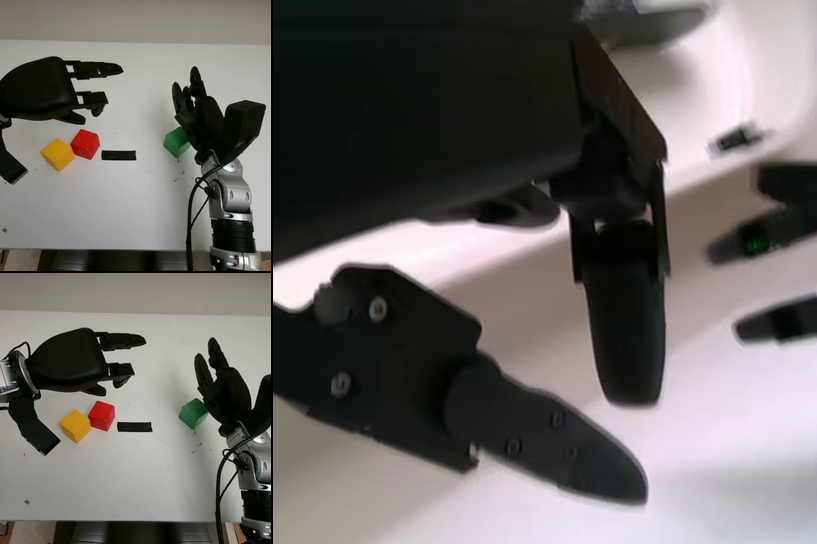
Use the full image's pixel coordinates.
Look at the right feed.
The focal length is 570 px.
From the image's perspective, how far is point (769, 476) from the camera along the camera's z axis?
0.293 metres

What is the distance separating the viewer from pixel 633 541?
11.19 inches

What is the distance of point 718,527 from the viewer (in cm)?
27.1

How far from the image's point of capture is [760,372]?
0.408m

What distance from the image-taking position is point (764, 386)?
384 mm

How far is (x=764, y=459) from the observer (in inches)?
12.15

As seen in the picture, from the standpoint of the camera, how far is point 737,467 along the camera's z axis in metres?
0.312

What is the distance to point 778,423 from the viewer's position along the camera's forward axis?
0.338 metres
